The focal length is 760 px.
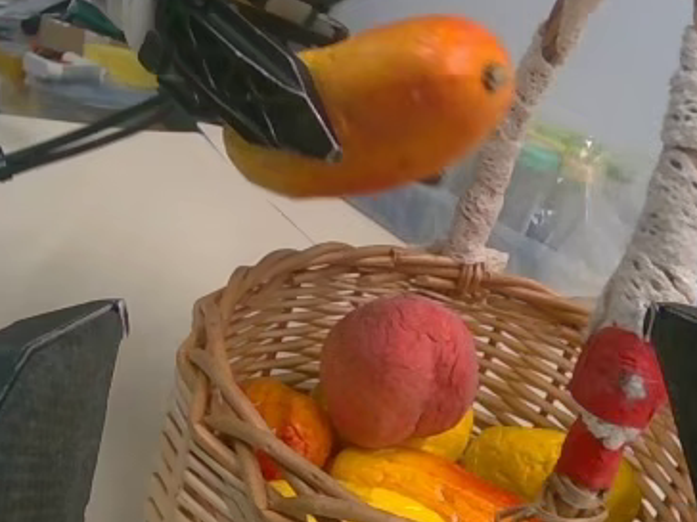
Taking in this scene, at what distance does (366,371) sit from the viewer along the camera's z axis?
0.29 meters

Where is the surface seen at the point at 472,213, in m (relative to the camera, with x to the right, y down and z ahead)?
(0.056, -0.021, 0.343)

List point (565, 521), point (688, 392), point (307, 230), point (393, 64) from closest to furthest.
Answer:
point (688, 392) → point (565, 521) → point (393, 64) → point (307, 230)

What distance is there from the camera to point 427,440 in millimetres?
328

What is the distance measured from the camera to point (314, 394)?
0.33 m

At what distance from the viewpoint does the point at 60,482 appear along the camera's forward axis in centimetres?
7.7

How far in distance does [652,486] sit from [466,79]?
0.651ft

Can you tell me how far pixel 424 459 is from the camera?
11.86 inches

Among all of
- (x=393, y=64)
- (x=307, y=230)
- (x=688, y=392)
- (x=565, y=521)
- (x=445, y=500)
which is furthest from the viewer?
(x=307, y=230)

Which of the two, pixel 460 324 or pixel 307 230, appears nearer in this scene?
pixel 460 324

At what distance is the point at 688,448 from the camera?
91mm

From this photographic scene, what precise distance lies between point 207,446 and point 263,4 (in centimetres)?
15.2

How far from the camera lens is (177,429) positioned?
22.5 centimetres

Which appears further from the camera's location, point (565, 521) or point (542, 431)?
point (542, 431)

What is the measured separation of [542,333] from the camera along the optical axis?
0.35 m

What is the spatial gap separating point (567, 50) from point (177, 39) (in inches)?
6.01

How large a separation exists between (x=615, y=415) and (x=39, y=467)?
0.394 feet

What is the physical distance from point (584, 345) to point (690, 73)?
0.06m

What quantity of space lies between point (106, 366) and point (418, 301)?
0.21 metres

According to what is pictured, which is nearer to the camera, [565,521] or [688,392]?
[688,392]

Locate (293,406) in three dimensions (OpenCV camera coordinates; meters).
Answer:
(-0.021, 0.058, 0.298)

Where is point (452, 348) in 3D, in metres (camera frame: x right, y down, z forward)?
(0.040, 0.034, 0.291)

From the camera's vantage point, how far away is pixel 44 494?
7.2 cm
